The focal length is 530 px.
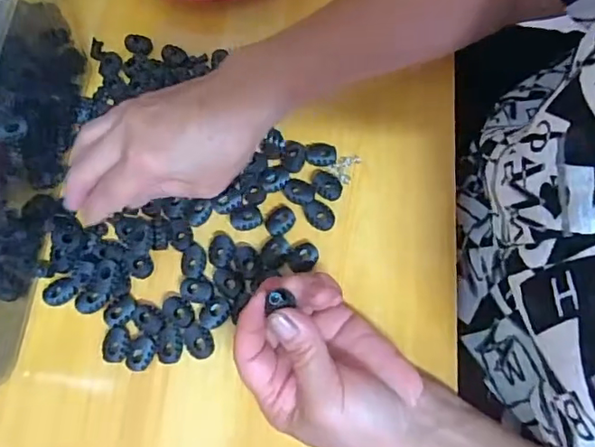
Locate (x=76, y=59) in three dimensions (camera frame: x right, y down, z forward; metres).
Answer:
(-0.181, -0.135, 0.412)

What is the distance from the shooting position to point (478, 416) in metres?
0.321

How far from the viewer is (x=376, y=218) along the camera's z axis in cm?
37.8

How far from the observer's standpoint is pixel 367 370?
12.33 inches

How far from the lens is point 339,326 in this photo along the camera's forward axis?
33.7cm

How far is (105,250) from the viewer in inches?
14.72

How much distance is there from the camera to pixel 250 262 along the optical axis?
372mm

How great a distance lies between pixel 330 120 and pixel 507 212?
0.146 m

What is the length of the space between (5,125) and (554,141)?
0.316 m

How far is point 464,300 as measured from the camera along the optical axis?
0.381 metres

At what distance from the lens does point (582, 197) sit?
0.239 meters

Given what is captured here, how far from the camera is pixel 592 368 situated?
23.5 centimetres

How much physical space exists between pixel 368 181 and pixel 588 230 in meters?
0.166

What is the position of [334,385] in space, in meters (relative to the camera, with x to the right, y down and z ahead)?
(0.019, 0.081, 0.288)

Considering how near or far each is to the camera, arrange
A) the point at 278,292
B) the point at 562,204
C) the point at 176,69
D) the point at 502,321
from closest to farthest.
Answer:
the point at 562,204, the point at 278,292, the point at 502,321, the point at 176,69

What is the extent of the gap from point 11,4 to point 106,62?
14.3 cm

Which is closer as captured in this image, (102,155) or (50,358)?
(102,155)

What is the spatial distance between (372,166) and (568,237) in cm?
15.9

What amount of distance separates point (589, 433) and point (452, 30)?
0.751 feet

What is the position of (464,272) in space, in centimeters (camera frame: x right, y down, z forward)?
(11.7, 3.2, 38.4)

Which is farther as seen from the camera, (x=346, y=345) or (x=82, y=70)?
(x=82, y=70)

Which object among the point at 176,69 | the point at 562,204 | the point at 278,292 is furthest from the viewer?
the point at 176,69

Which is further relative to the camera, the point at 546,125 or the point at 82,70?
the point at 82,70
